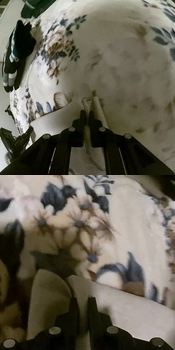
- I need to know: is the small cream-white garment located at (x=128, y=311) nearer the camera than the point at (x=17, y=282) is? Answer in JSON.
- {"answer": false}
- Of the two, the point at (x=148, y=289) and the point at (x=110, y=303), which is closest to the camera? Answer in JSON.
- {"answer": "point at (x=110, y=303)"}
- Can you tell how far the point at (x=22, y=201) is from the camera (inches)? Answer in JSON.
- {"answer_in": 5.0}
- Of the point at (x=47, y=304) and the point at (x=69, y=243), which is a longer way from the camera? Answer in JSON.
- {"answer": "point at (x=69, y=243)"}
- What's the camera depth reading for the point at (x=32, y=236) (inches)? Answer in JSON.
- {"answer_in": 5.1}
